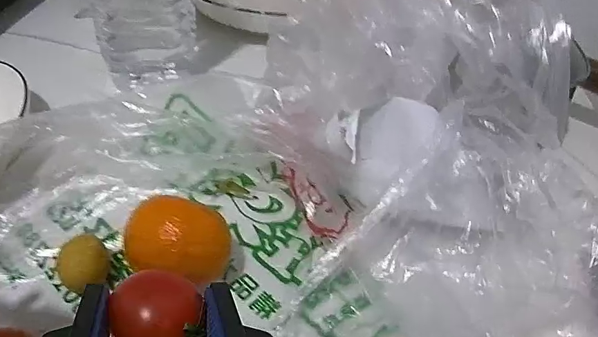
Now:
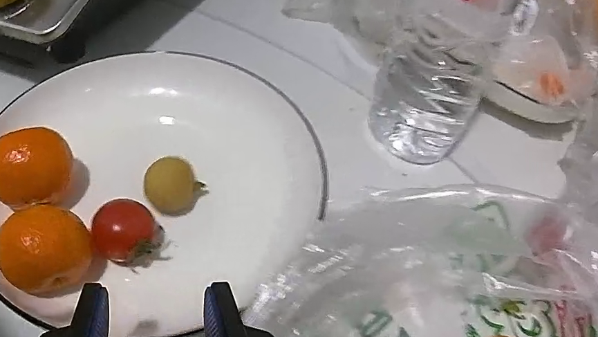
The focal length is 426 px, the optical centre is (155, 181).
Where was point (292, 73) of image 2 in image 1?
[63, 58]
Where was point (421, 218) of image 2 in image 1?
[86, 119]
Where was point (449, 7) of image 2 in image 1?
out of view
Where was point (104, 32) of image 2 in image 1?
out of view
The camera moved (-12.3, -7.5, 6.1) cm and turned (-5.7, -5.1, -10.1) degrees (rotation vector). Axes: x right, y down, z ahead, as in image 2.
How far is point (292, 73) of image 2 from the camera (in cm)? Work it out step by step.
Match in image 1: (63, 58)
Lens distortion: too large to triangulate
Depth: about 28.7 cm
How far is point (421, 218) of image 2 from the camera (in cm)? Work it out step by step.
Match in image 1: (86, 119)
Lens distortion: too large to triangulate
Depth: about 15.8 cm
